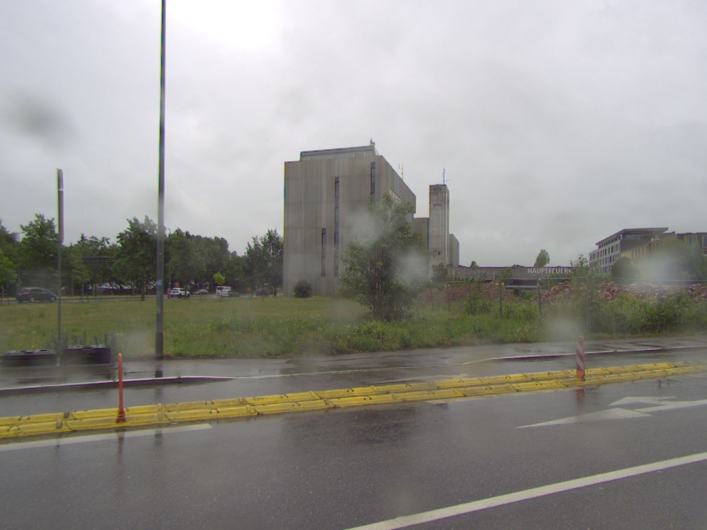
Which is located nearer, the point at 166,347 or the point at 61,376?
the point at 61,376

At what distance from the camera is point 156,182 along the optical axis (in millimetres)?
10563

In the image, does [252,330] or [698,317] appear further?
[698,317]

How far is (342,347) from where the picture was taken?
41.2 ft

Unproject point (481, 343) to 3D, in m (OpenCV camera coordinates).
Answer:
(3.43, 2.03, 13.73)

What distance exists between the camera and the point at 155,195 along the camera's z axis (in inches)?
414

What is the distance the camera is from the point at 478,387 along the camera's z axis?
25.1 feet

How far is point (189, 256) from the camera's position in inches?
2860

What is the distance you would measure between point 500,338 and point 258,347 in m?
7.10

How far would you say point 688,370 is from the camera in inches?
408

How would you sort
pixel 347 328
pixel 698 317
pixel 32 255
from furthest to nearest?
pixel 32 255 > pixel 698 317 > pixel 347 328

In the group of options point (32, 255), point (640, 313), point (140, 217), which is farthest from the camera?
point (32, 255)

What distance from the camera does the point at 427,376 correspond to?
8.74 meters

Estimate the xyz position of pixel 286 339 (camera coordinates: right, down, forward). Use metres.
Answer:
(-1.65, 1.77, 12.51)

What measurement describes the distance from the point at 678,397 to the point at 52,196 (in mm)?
10575

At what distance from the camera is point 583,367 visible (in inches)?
343

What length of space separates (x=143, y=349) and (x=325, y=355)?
411 centimetres

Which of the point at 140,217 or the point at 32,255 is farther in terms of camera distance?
the point at 32,255

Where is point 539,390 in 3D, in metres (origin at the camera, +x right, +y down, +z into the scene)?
(3.17, 2.06, 8.72)

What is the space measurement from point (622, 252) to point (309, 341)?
75.3 meters

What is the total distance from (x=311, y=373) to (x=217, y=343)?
7.62 ft

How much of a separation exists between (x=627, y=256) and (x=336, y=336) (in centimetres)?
7487

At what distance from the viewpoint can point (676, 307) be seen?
19.4m
